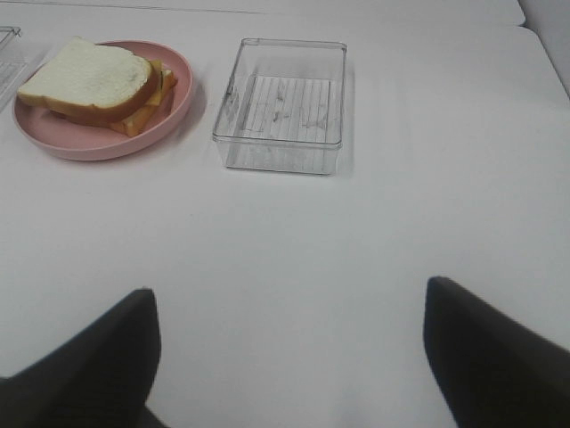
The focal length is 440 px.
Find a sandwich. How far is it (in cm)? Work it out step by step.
Position in the image: (93, 85)
Edges: (42, 67), (158, 105)
Apparent span = sqrt((158 - 42)**2 + (105 - 67)**2) = 122 px
True span ~ 13.4 cm
Depth = focal length * true span / apparent span = 440 * 13.4 / 122 = 48.3 cm
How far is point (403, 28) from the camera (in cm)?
65.8
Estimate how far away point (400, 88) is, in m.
0.571
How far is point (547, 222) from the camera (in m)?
0.433
